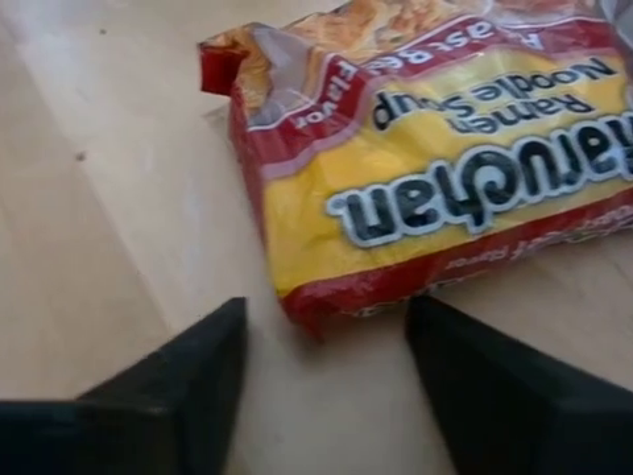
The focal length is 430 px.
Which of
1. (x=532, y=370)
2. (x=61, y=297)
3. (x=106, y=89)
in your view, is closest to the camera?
(x=532, y=370)

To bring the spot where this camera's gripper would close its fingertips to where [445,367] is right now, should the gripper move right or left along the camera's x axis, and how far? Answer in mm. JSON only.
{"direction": "right", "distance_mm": 23}

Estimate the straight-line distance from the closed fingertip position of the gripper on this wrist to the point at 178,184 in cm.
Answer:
5.3

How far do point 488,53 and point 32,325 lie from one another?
12.1cm

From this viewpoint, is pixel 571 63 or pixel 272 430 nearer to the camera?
pixel 272 430

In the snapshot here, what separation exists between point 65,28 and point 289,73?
4.13 inches

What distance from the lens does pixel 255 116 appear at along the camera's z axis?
0.101m

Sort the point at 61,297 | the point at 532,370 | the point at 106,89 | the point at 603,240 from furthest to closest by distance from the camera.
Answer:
1. the point at 106,89
2. the point at 603,240
3. the point at 61,297
4. the point at 532,370

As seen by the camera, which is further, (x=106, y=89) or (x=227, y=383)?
(x=106, y=89)

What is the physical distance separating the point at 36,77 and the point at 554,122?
0.502 ft

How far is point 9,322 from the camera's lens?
8.5 cm

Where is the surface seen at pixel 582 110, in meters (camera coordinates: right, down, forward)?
(0.058, -0.028, 0.098)

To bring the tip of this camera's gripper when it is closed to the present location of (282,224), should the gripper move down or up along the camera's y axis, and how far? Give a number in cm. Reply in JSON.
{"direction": "up", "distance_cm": 2.2}

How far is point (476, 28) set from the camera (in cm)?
11.0

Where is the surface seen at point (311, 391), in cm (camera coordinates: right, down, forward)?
(-0.1, 3.1, 8.7)

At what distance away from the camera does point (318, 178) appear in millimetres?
90

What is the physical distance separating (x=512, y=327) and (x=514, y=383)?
0.113 ft

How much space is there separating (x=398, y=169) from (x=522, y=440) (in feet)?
0.171

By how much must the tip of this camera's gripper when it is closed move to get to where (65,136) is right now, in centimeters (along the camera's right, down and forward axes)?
(-7.8, -4.9, 1.2)

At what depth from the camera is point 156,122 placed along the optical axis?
12.7cm

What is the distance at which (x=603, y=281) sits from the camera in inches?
4.15

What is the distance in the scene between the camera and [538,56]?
0.107m

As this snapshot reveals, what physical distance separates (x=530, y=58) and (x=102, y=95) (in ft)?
0.406

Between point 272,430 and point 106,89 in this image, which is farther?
point 106,89

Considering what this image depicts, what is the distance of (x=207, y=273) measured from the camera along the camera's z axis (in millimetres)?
99

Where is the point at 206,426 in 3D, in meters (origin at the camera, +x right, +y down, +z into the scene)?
(-0.018, 0.031, 0.068)

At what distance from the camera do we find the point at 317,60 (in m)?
0.104
